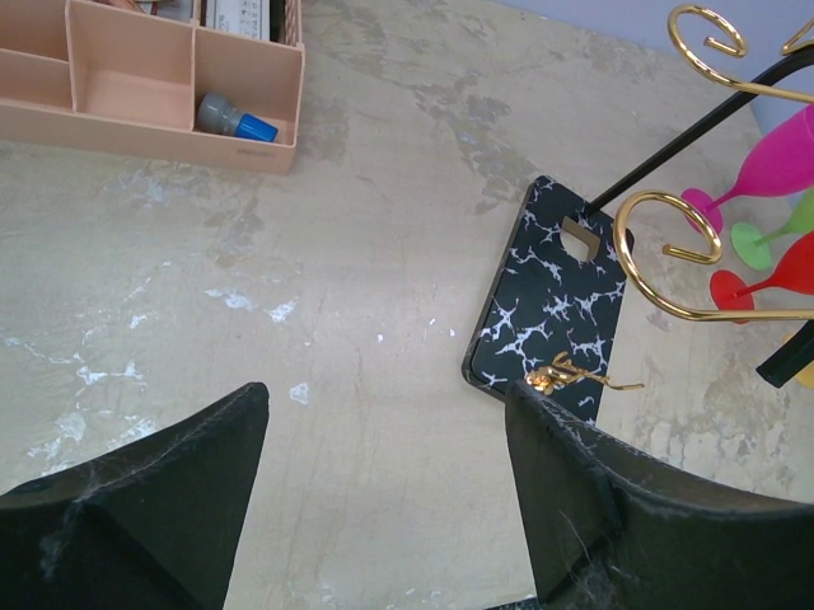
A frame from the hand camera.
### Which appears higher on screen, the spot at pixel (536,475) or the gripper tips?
the gripper tips

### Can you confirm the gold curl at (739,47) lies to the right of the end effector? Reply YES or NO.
YES

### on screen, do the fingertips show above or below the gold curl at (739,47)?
below

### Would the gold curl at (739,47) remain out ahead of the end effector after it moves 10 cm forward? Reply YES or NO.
YES

